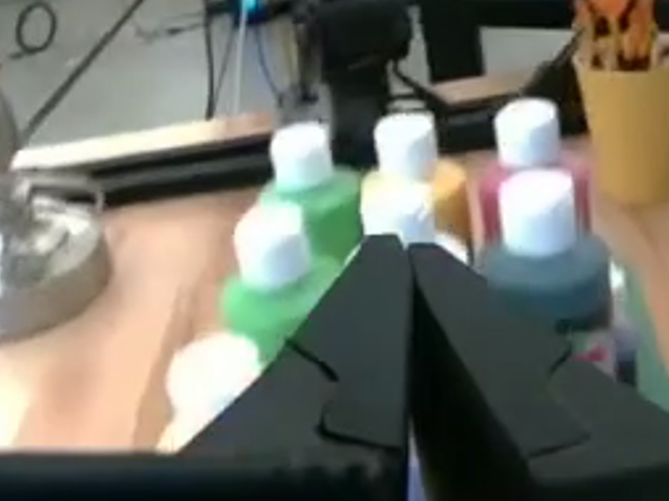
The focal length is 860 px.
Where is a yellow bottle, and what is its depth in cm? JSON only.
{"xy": [409, 162], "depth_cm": 38.5}
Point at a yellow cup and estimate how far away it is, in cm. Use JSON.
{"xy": [638, 104], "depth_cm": 56.8}
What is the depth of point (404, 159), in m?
0.385
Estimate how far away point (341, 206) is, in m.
0.394
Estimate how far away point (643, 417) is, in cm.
6.3
